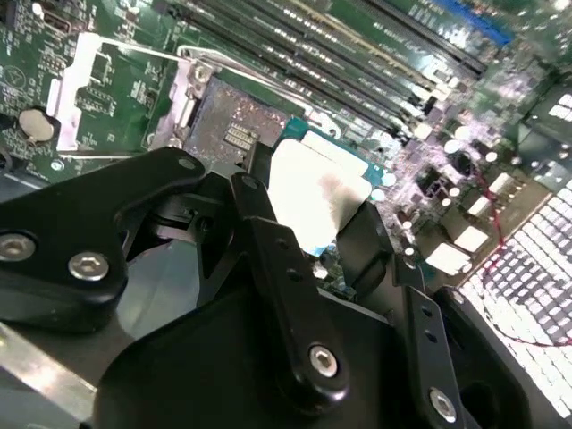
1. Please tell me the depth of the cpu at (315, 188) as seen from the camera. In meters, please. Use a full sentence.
Relative to the camera, the cpu at (315, 188) sits at a depth of 0.145 m.
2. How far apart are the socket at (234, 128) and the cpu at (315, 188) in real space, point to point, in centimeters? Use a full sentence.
As the crow flies, the socket at (234, 128) to the cpu at (315, 188) is 8.9 cm.
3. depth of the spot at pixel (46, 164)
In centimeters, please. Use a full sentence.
The spot at pixel (46, 164) appears at a camera distance of 23.0 cm.
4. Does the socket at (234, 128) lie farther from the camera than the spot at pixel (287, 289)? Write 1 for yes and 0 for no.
1
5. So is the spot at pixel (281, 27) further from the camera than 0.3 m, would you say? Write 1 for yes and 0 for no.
0
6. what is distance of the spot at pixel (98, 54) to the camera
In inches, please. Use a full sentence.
From the lens, the spot at pixel (98, 54) is about 7.7 in away.
